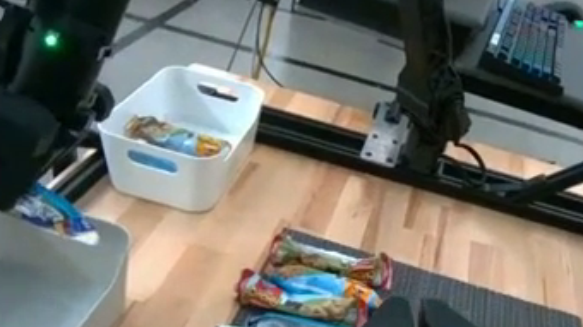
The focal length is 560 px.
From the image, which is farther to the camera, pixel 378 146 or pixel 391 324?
pixel 378 146

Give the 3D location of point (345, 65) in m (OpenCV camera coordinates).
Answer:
(0.312, -0.541, 3.167)

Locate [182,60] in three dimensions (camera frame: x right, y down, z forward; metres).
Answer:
(-0.530, -0.506, 2.943)

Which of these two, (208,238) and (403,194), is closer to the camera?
(208,238)

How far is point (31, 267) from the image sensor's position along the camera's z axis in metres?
0.546

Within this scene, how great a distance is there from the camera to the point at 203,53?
3034mm

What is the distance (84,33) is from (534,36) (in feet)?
3.082

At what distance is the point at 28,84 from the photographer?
401 mm

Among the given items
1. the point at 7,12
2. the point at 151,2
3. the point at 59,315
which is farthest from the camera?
the point at 151,2

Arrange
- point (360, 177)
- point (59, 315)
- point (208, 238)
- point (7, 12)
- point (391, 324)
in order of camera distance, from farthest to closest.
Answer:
1. point (360, 177)
2. point (208, 238)
3. point (59, 315)
4. point (7, 12)
5. point (391, 324)

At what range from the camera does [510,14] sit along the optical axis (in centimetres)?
116.7

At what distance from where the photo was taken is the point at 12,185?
0.421m

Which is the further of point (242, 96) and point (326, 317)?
point (242, 96)

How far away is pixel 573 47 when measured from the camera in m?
1.129

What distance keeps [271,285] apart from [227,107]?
316 millimetres

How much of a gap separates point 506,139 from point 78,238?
2.328 meters

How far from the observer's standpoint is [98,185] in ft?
2.216

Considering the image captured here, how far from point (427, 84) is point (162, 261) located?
36.3cm

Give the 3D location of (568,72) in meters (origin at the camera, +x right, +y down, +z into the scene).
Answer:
(0.520, -0.173, 1.007)

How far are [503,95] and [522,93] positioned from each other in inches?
1.35

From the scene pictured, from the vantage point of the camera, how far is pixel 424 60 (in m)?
0.641

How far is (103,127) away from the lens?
0.642m

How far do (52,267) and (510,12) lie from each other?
1030mm
